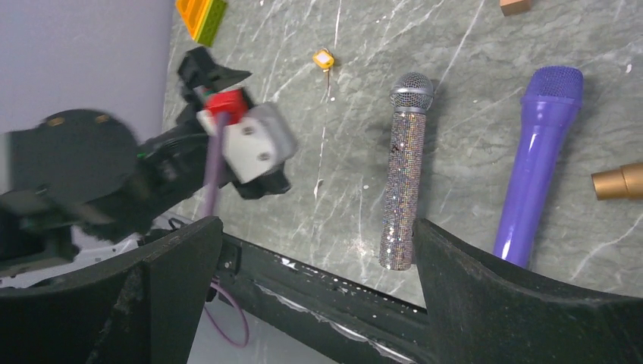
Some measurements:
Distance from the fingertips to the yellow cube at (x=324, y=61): 39.1 cm.
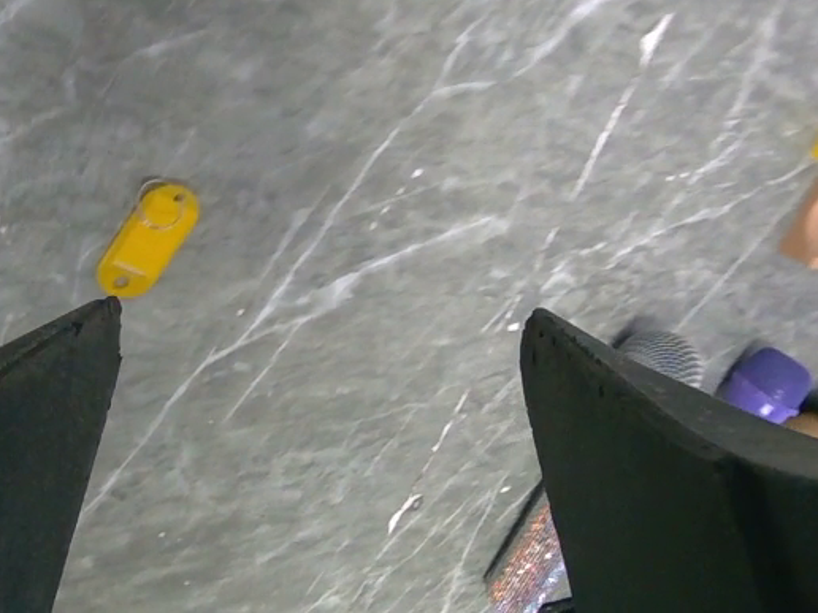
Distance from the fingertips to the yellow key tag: 11.6 cm.
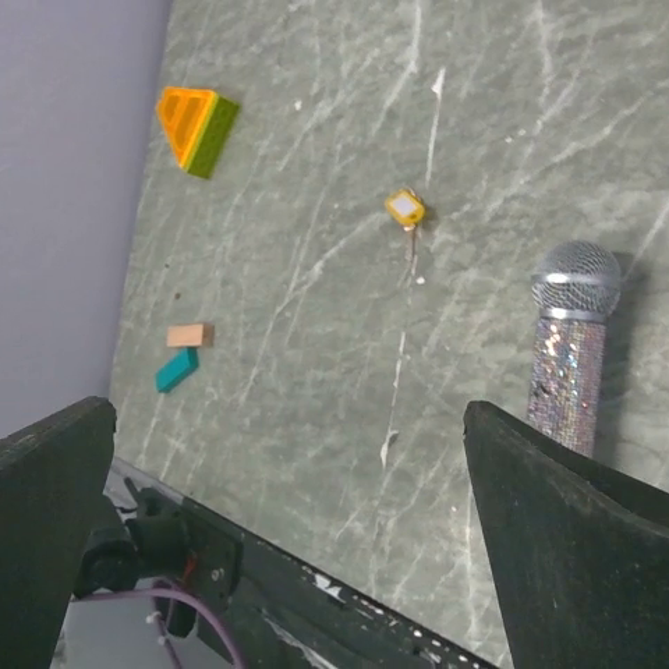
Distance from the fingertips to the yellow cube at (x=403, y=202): 37.3 cm.
